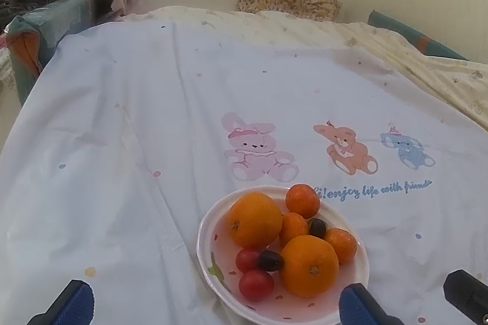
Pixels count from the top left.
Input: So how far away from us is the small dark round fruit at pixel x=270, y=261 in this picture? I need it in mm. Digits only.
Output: 275
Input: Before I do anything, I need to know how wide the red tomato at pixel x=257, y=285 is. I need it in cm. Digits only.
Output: 3.4
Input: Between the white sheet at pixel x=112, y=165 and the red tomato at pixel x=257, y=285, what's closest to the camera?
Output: red tomato
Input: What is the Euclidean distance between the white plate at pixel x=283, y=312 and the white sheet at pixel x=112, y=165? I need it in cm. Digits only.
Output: 27.6
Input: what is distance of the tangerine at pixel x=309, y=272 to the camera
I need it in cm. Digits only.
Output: 26.0
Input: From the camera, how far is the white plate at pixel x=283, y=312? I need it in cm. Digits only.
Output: 27.1
